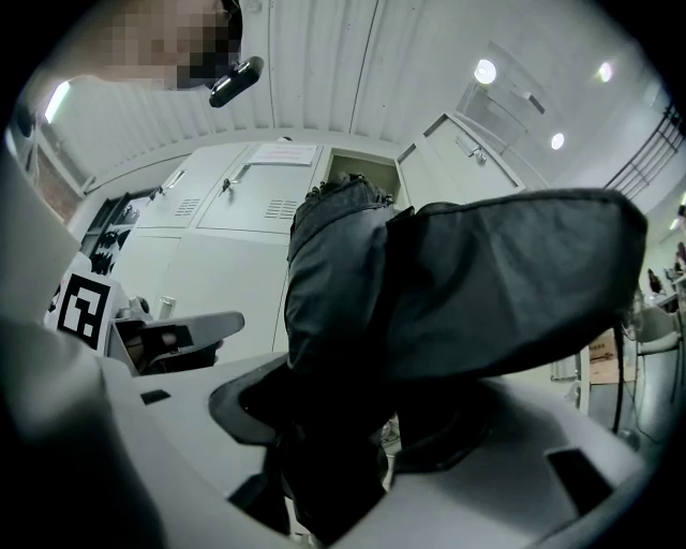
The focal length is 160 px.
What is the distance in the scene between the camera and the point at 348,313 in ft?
0.228

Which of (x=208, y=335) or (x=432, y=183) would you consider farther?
(x=432, y=183)

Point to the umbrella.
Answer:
[429, 291]

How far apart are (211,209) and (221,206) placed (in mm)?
28

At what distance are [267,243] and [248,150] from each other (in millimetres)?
455

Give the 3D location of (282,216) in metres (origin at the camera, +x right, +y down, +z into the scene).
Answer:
(-0.145, -0.132, 0.350)

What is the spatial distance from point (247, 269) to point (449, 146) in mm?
591

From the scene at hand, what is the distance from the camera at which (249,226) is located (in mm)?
326

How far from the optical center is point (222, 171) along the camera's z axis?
0.399 meters

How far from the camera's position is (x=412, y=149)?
0.472 m

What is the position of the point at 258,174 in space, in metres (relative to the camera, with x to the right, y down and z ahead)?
(-0.257, -0.294, 0.405)

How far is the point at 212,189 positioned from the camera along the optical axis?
1.189 ft

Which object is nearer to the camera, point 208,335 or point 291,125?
point 208,335

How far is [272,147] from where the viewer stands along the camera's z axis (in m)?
0.475

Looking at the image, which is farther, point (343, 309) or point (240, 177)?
point (240, 177)

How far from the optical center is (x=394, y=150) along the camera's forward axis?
1311 mm

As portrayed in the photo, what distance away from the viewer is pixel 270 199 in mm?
367

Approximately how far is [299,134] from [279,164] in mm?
1258
